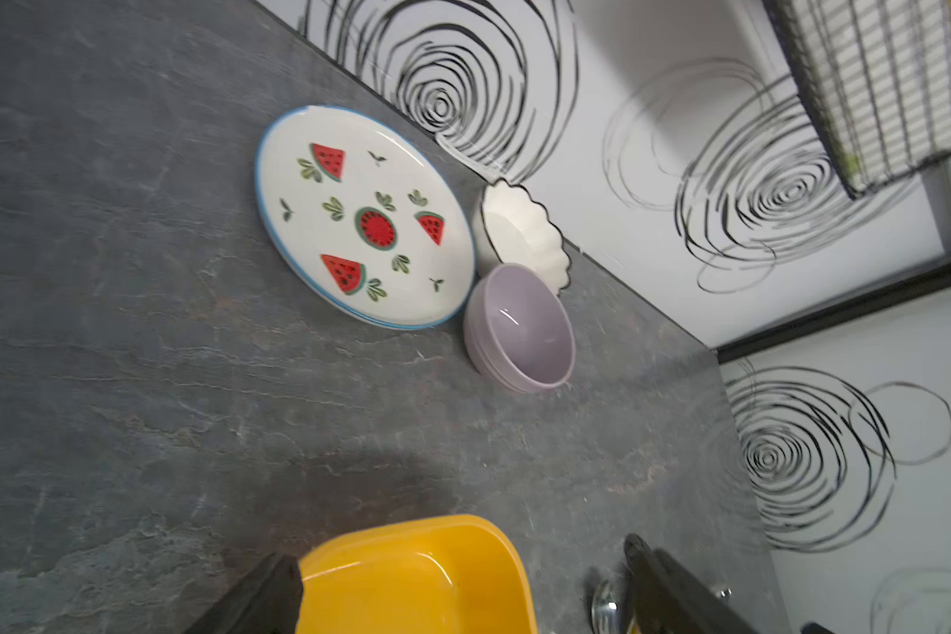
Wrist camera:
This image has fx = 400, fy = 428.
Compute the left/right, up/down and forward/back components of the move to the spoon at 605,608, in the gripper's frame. 5.3 inches right; 11.6 inches down; 6.6 inches forward
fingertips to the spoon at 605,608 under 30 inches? Yes
